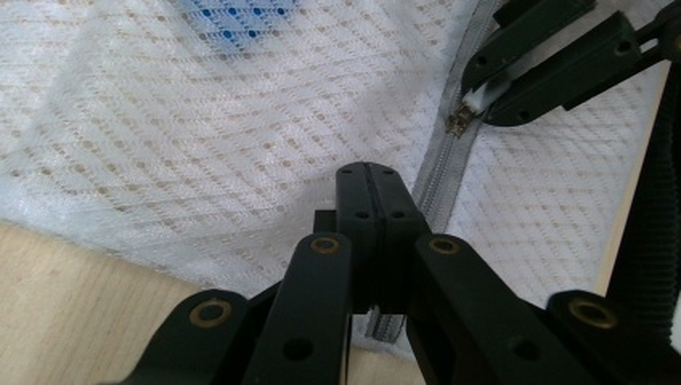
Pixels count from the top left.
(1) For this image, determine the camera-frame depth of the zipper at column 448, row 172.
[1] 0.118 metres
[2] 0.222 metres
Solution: [1] 0.118 metres
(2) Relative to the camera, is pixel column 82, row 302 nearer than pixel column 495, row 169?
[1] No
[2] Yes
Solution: [2] Yes
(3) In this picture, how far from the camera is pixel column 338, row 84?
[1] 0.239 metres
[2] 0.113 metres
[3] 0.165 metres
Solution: [2] 0.113 metres
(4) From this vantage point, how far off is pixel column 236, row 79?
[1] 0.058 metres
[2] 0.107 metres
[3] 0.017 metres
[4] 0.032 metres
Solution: [2] 0.107 metres
